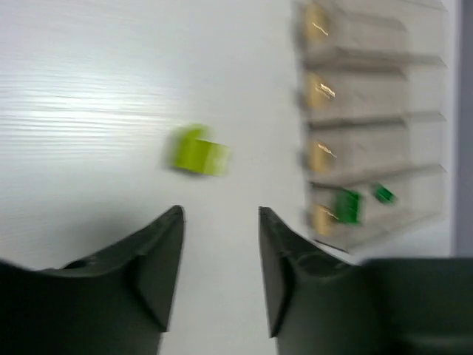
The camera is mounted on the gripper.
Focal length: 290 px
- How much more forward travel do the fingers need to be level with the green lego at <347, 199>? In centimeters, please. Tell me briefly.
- Approx. 12.8 cm.
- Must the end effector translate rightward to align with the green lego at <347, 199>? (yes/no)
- yes
